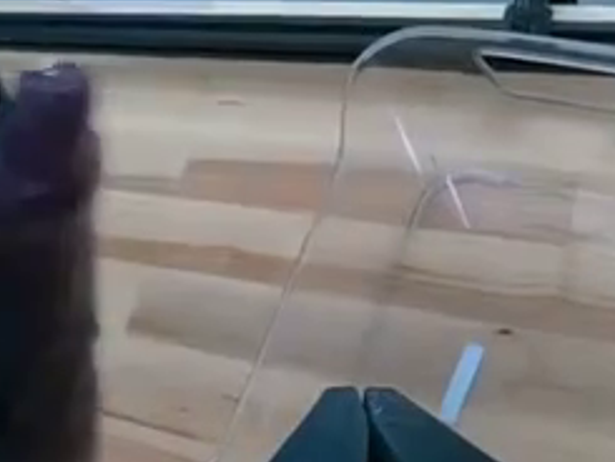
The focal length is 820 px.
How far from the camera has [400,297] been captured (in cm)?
41.9

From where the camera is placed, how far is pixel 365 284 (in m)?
0.43

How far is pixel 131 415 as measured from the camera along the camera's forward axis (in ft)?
1.45

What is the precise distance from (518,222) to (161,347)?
0.20 metres

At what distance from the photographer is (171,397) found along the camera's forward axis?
1.440 feet

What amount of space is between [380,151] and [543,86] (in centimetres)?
9.3

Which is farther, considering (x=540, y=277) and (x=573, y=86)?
(x=573, y=86)

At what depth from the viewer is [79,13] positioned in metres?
0.57

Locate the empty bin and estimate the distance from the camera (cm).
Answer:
(558,307), 39.0 cm

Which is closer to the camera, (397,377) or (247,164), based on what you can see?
(397,377)

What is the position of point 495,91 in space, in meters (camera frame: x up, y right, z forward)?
(0.075, 0.102, 0.449)

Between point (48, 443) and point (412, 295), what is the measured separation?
0.26m

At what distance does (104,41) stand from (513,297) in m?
0.32

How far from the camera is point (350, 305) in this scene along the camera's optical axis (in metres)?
0.43

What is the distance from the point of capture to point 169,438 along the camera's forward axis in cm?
43.0

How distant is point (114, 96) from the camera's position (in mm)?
541

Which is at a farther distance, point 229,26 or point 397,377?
point 229,26

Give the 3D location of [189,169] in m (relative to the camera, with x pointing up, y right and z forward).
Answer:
(0.037, -0.071, 0.497)

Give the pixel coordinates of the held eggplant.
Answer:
(33, 307)
